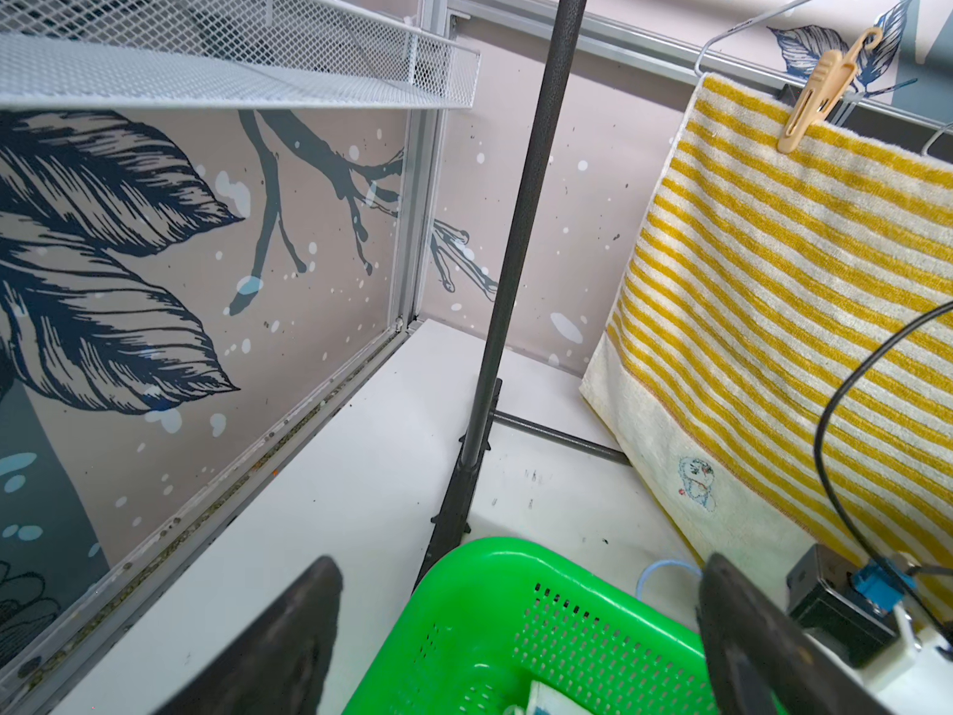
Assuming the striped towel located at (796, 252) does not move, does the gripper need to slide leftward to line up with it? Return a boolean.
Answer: false
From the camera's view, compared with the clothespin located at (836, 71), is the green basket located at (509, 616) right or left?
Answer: left
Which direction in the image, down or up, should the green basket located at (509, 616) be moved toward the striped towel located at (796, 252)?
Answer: up
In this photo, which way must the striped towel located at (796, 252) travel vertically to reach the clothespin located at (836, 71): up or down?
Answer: up
